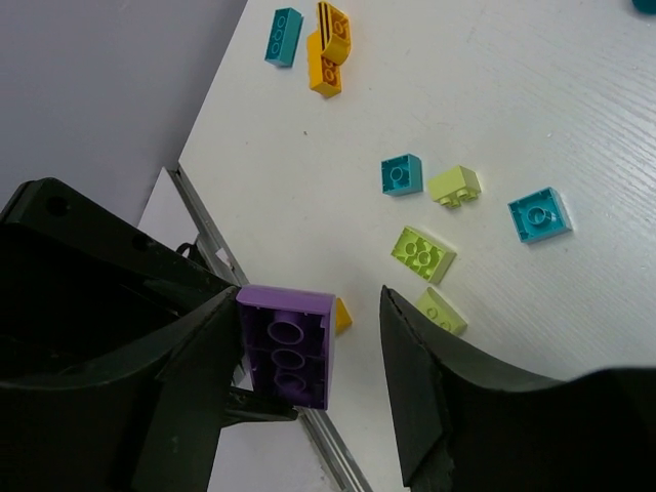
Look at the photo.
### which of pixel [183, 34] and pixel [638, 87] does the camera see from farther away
Pixel [183, 34]

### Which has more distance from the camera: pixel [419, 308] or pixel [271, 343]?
Pixel [419, 308]

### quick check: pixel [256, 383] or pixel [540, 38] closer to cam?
Pixel [256, 383]

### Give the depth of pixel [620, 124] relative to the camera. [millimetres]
276 millimetres

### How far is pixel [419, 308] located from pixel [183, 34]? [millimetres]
552 millimetres

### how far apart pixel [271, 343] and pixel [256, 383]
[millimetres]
25 millimetres

